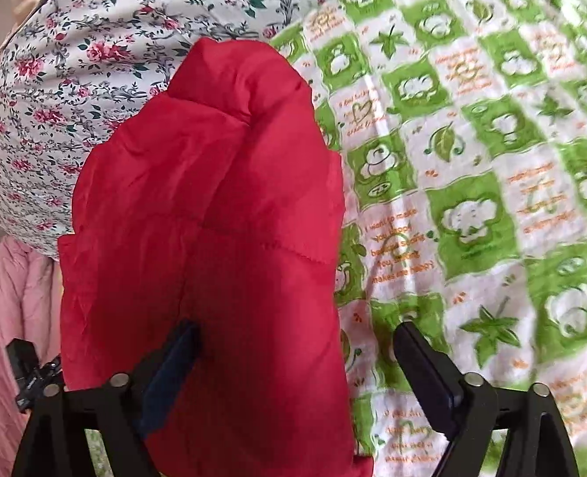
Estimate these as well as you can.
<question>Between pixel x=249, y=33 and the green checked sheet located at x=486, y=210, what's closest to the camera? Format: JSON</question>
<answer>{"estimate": "green checked sheet located at x=486, y=210"}</answer>
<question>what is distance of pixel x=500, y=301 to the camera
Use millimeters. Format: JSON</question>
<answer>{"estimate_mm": 88}</answer>
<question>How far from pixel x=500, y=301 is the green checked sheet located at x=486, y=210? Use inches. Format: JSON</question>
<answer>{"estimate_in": 1.6}</answer>
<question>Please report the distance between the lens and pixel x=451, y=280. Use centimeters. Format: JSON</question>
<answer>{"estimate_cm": 10.6}</answer>
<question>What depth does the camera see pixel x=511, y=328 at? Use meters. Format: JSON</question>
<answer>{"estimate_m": 0.080}</answer>
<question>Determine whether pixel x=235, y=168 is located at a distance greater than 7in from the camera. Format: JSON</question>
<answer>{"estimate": false}</answer>
